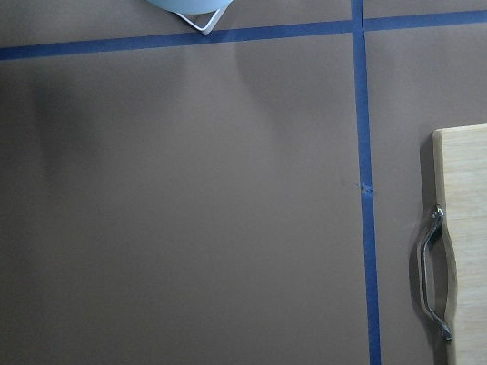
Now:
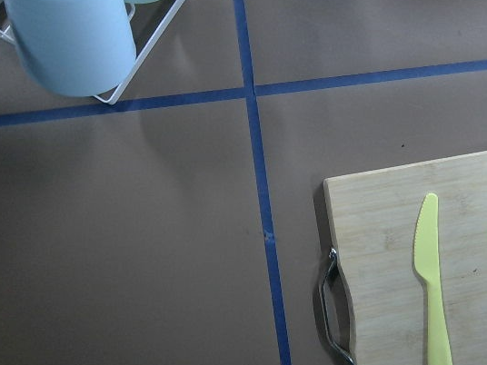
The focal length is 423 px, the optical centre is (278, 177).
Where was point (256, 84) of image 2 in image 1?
[366, 18]
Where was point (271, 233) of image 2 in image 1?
[369, 186]
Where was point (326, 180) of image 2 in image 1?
[439, 130]
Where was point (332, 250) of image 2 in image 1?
[439, 209]
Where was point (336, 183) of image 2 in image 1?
[451, 135]
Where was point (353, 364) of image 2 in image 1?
[450, 334]
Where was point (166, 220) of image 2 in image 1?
[257, 164]
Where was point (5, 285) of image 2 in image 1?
[91, 220]
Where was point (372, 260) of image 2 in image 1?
[482, 223]
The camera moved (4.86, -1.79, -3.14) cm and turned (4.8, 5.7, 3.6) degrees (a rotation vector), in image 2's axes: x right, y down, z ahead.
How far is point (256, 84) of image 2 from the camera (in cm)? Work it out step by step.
In image 1: (366, 18)
Lens distortion: small
Without the rotation = (366, 18) rotated by (-4.8, -5.7, -3.6) degrees = (312, 56)
Parallax in x = 312 − 256 = 56 px
Pixels from centre = 312 − 278 = 34 px
Depth = (focal length × move right − pixels from centre × move ahead) ÷ parallax = (423 × 4.86 − 34 × (-3.14)) ÷ 56 = (2055.78 − (-106.76)) ÷ 56 = 2162.54 ÷ 56 = 38.6 cm
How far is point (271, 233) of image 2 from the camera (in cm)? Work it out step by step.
In image 1: (369, 186)
Lens distortion: small
Without the rotation = (369, 186) rotated by (-4.8, -5.7, -3.6) degrees = (328, 217)
Parallax in x = 328 − 271 = 57 px
Pixels from centre = 328 − 278 = 50 px
Depth = (focal length × move right − pixels from centre × move ahead) ÷ parallax = (423 × 4.86 − 50 × (-3.14)) ÷ 57 = (2055.78 − (-157)) ÷ 57 = 2212.78 ÷ 57 = 38.8 cm
